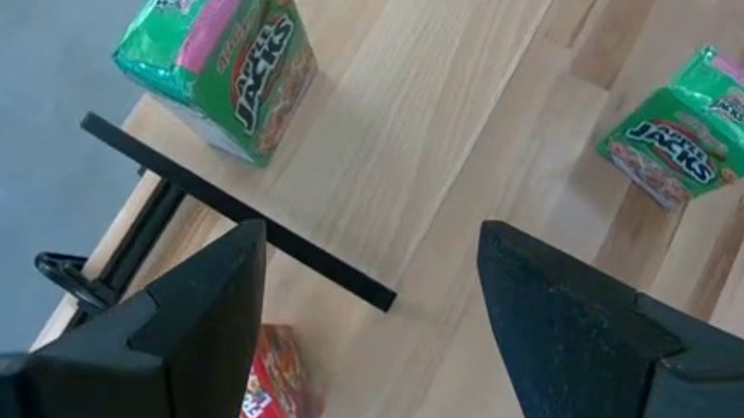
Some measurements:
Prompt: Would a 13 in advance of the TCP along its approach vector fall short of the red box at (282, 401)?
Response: Nope.

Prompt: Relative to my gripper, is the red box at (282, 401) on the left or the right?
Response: Left.

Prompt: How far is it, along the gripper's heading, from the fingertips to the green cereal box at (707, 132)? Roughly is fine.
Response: Roughly 0.22 m.

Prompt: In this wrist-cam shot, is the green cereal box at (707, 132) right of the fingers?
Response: Yep.

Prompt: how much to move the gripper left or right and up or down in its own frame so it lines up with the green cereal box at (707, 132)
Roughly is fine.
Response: Right: 0.22 m; down: 0.05 m.

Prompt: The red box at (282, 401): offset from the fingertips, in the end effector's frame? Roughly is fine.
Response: Left: 0.04 m; down: 0.20 m; forward: 0.16 m.

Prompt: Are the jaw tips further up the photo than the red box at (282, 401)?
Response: Yep.

